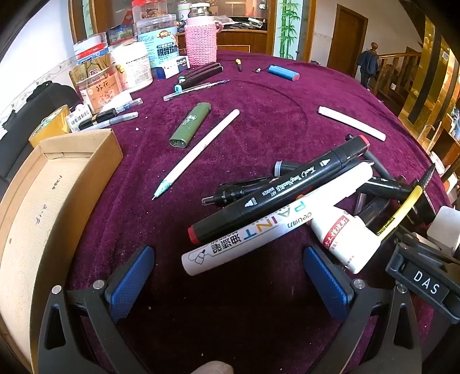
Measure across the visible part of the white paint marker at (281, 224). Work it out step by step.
Actual size ≈ 1.4 cm
Opposite edges: (275, 211), (286, 233)
Apparent size = √((286 − 275)² + (233 − 211)²) = 25 px
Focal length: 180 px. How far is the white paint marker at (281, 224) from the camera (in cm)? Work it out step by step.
Depth = focal length × actual size / apparent size = 180 × 1.4 / 25 = 10.1 cm
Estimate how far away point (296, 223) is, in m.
0.094
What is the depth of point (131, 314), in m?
0.082
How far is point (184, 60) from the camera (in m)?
0.314
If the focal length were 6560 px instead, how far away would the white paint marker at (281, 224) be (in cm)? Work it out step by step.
Depth = focal length × actual size / apparent size = 6560 × 1.4 / 25 = 367.4 cm
